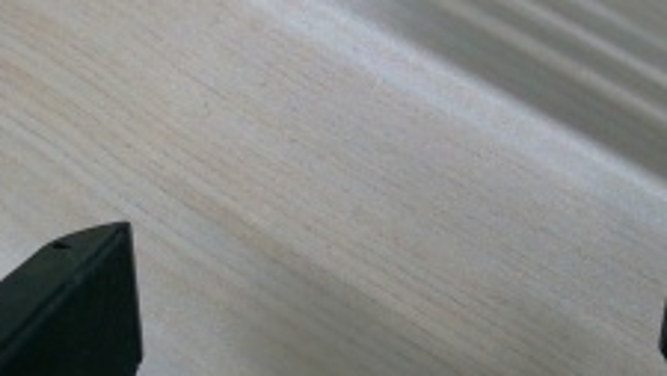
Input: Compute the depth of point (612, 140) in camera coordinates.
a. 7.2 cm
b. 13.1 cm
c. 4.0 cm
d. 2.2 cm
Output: b.
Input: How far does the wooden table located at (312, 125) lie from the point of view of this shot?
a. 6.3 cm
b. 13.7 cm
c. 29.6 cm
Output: b.
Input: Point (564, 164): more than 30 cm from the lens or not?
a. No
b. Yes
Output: a.
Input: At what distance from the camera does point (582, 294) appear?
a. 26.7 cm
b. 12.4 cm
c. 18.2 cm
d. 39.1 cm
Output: b.
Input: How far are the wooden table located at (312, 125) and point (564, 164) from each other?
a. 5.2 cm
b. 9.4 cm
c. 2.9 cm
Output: a.
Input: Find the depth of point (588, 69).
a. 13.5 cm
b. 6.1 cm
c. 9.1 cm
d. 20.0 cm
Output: a.
